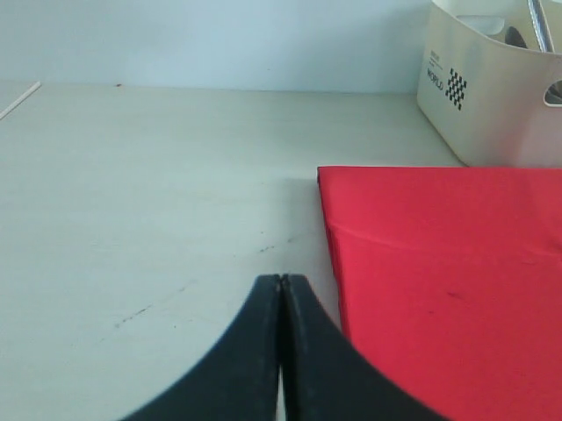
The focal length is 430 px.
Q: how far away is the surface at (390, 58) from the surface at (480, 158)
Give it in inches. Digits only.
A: 9.1
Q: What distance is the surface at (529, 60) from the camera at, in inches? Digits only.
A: 15.6
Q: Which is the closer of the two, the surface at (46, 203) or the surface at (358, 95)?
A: surface at (46, 203)
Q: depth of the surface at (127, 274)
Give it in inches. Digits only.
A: 13.9
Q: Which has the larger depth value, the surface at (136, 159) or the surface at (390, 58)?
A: surface at (390, 58)
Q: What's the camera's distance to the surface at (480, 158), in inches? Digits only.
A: 18.7
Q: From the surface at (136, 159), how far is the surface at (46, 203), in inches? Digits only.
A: 4.2
